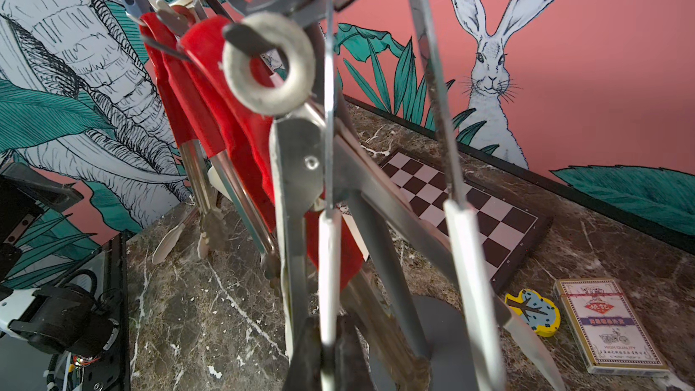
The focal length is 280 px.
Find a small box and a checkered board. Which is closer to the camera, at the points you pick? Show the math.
Small box: pixel (617, 347), depth ≈ 29.3 cm
Checkered board: pixel (513, 228), depth ≈ 40.0 cm
Depths: 29.3 < 40.0
Answer: small box
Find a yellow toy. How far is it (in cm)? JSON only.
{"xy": [538, 311], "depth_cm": 33.9}
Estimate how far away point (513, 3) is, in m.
0.389
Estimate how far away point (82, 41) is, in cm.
59.0
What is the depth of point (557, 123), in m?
0.428
